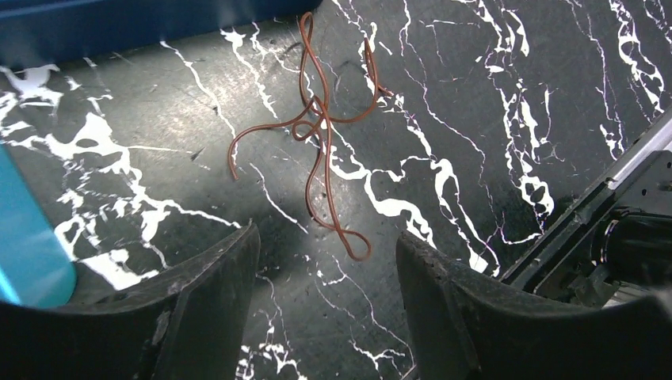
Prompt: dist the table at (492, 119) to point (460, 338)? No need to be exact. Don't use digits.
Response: twenty-one centimetres

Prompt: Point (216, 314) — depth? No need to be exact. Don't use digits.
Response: ten centimetres

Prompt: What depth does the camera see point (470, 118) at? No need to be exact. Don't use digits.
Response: twenty-four centimetres

